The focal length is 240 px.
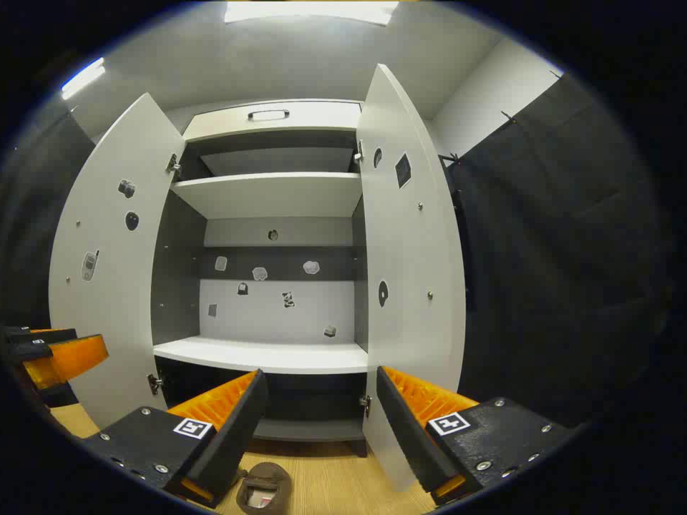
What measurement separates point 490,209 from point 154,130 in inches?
48.04

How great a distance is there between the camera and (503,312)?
0.741 m

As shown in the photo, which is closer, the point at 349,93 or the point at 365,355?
the point at 365,355

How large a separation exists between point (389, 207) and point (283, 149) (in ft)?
1.422

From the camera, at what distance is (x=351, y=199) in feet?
2.050

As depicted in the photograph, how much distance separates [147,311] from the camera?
1.115 ft

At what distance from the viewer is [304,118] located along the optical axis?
496 millimetres

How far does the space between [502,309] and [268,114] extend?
1.120 metres

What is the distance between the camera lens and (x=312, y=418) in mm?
431

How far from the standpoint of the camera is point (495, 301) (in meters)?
0.791

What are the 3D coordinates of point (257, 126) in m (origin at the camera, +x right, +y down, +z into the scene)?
(-0.211, -0.391, 0.471)

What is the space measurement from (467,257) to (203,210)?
111.5cm

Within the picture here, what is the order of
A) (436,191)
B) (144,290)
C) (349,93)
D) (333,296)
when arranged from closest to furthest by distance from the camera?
(436,191)
(144,290)
(333,296)
(349,93)

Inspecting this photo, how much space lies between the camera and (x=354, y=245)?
0.720 meters

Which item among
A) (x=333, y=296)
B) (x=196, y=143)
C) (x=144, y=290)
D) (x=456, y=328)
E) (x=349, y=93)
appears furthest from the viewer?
(x=349, y=93)

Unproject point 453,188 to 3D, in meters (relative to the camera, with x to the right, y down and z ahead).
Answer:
(0.601, -0.420, 1.085)

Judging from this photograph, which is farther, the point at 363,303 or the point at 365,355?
the point at 363,303

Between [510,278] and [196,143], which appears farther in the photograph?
[510,278]

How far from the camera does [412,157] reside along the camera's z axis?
0.785 feet

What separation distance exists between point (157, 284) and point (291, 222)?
0.473 m

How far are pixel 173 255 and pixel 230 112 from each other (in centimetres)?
49.6

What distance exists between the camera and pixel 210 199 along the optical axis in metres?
0.537

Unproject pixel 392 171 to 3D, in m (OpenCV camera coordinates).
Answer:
(0.074, -0.141, 0.306)
